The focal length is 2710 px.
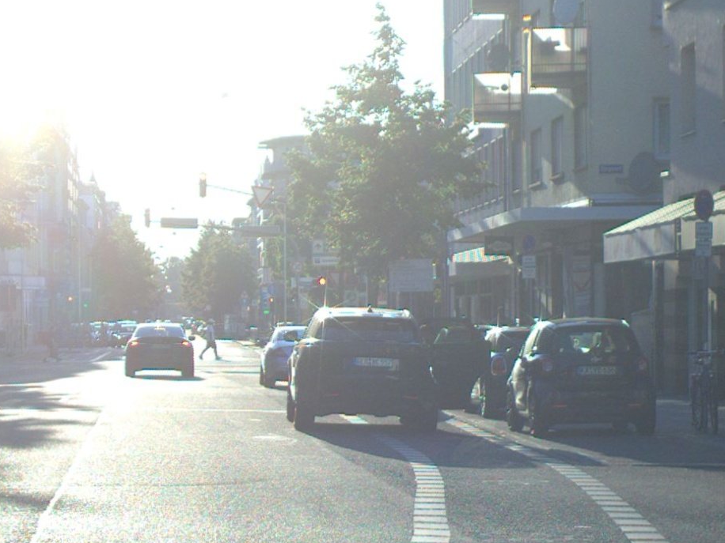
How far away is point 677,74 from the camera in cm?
6163

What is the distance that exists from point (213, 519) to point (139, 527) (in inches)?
38.8

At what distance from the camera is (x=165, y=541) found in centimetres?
1765

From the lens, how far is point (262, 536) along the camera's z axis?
18.3 meters

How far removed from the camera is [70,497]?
21864 millimetres

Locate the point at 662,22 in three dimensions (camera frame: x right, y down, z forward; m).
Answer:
(6.79, -5.60, 61.70)

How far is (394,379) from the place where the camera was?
35.8 meters

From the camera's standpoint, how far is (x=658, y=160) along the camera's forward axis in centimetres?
6171

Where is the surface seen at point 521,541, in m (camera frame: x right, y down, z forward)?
(1.09, 1.84, 18.57)

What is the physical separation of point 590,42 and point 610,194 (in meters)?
3.51

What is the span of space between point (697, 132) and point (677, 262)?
13.4ft

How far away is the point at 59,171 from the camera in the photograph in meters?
64.2

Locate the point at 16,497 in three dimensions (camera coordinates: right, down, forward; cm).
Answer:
(-279, 182, 2183)

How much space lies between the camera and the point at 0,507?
20.8 m

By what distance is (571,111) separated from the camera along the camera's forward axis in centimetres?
6932

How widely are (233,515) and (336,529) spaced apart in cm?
127
